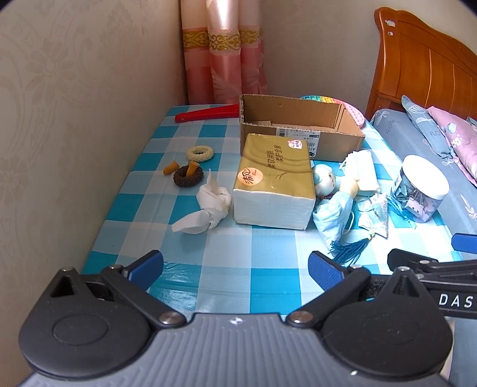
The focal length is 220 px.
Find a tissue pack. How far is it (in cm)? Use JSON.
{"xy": [274, 188], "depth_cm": 24.6}
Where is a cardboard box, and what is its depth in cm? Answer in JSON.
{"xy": [325, 143], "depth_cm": 35.4}
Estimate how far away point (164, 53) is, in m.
0.457
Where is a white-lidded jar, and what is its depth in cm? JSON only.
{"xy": [419, 188], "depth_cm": 24.9}
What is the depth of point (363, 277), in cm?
8.1
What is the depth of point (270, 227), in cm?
28.3
